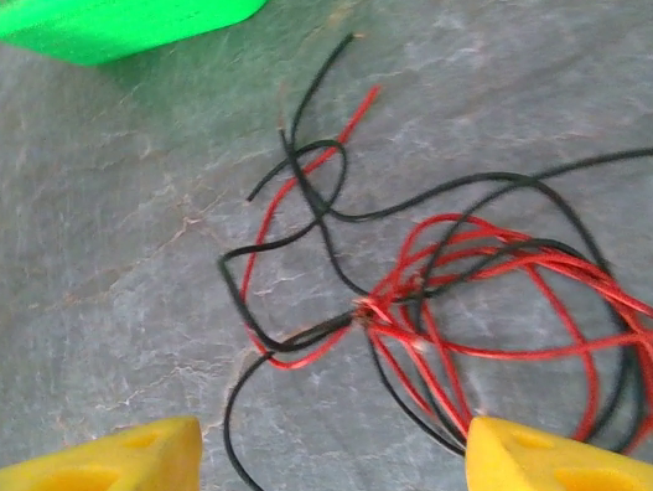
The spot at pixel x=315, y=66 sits 28 cm from the camera.
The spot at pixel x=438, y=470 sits 21 cm from the camera.
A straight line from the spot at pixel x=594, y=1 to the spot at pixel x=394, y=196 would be 12 cm long.
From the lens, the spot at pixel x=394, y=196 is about 24 cm away.
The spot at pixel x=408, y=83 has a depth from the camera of 25 cm.
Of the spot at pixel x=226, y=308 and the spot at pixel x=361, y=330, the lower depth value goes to the spot at pixel x=361, y=330.
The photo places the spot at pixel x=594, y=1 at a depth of 21 cm.
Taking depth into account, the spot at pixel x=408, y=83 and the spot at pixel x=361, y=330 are 13 cm apart.
